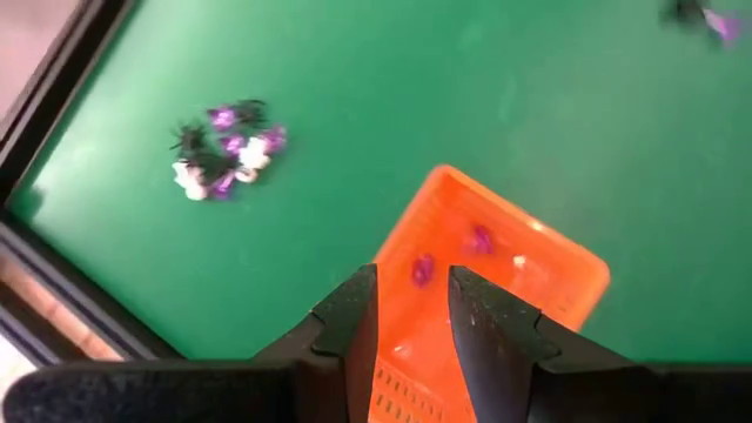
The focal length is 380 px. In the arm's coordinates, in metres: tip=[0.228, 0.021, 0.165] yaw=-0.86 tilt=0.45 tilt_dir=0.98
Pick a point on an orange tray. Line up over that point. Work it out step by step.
Orange tray: at (544, 268)
Where the gripper would land: (424, 261)
Error right in the image ≈ 0.082 m
Error up in the image ≈ -0.005 m
Image right, in the arm's axes = (cos(yaw), sin(yaw)) = (cos(-0.86), sin(-0.86)) = (0.652, -0.758)
Image up, in the arm's axes = (-sin(yaw), cos(yaw)) = (0.758, 0.652)
Move = error right × image right + error up × image up = 0.082 × (0.652, -0.758) + (-0.005) × (0.758, 0.652) = (0.050, -0.065) m
New position = tip + move = (0.228, 0.021) + (0.050, -0.065) = (0.278, -0.044) m
Length of the move = √(0.050² + (-0.065)²) = 0.082 m
Already lined up (within 0.02 m)? 0.082 ≥ 0.02, so no
